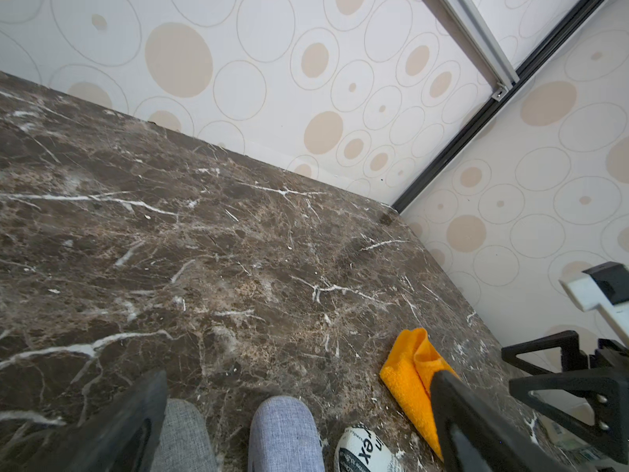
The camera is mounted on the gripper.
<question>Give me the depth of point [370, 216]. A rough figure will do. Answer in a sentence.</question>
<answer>Its depth is about 0.73 m.</answer>
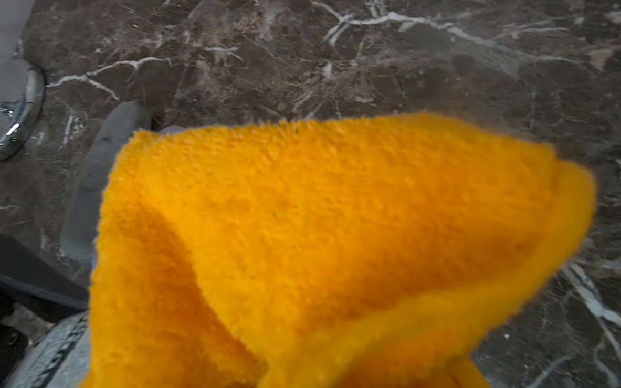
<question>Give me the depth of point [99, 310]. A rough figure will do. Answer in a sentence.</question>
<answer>Its depth is about 0.09 m.</answer>
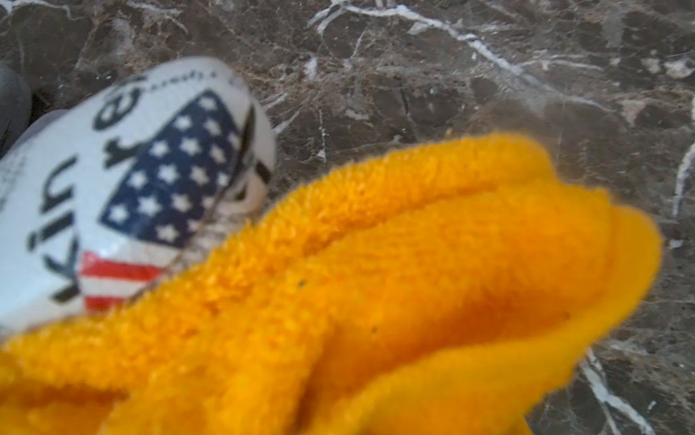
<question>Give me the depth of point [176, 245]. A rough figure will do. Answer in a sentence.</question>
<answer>Its depth is about 0.06 m.</answer>
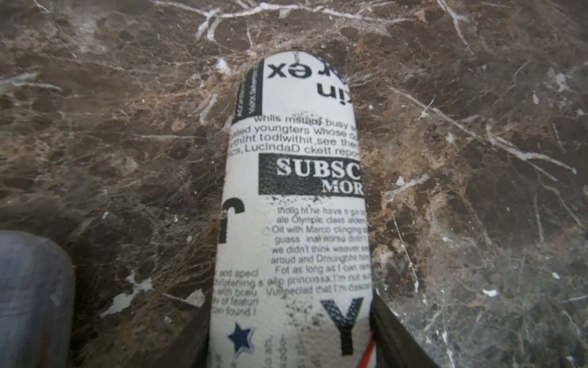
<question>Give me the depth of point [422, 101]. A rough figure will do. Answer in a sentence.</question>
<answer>Its depth is about 0.17 m.</answer>
